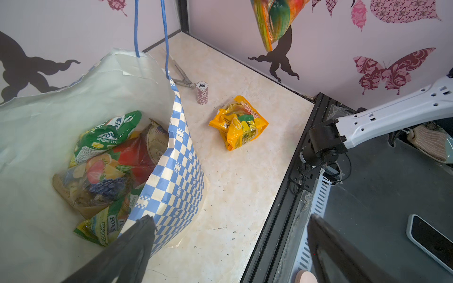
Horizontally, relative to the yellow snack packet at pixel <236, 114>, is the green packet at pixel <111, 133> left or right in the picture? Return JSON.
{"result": "left"}
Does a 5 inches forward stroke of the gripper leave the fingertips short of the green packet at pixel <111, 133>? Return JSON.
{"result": true}
